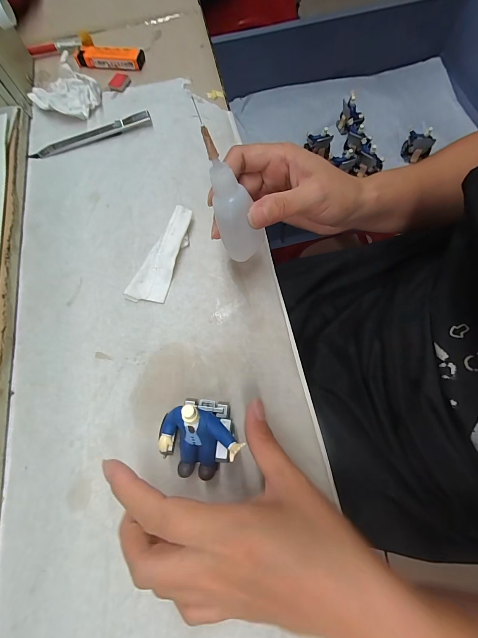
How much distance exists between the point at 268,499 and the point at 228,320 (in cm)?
13.1

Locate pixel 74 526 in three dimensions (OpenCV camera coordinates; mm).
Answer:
(-112, 141, 200)

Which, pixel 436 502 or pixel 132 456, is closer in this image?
pixel 132 456

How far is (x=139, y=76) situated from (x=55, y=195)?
189 mm

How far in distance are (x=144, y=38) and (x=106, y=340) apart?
15.63 inches

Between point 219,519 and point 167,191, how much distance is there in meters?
0.273

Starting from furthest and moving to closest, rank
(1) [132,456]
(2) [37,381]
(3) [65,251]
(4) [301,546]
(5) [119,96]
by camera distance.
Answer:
1. (5) [119,96]
2. (3) [65,251]
3. (2) [37,381]
4. (1) [132,456]
5. (4) [301,546]

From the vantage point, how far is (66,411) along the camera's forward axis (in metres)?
0.225

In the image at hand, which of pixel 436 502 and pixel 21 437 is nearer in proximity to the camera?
pixel 21 437

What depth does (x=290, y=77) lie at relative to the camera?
25.01 inches

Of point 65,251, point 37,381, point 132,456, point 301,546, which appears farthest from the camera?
point 65,251

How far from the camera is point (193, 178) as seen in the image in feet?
0.952

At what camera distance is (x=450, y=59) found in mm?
652

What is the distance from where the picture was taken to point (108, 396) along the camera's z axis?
0.227 meters

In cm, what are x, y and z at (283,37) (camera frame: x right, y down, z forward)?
(8.8, -55.3, 57.6)

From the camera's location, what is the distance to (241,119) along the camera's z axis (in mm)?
644

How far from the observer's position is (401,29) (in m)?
0.607

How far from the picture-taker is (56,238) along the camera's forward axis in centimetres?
27.8

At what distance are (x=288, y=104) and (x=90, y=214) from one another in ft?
1.975

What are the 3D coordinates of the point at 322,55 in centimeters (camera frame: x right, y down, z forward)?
(17.7, -55.6, 61.7)

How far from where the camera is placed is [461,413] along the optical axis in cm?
22.1

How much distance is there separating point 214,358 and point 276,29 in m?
0.682

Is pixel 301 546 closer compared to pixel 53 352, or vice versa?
pixel 301 546
